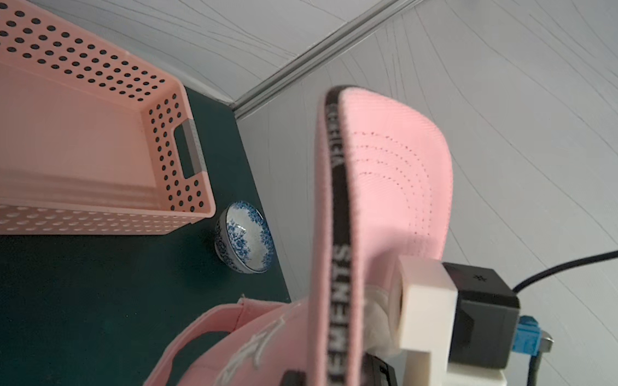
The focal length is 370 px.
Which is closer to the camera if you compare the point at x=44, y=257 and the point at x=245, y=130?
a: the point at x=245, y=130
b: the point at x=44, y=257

b

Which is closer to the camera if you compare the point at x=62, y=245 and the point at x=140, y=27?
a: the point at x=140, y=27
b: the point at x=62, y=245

b

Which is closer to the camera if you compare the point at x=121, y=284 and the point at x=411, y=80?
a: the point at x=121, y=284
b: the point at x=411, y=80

a

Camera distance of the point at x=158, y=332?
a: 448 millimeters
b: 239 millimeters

a

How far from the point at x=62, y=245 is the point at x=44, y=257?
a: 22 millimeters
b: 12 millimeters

a

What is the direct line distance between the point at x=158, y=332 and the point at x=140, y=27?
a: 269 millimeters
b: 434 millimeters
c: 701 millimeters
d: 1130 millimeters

b

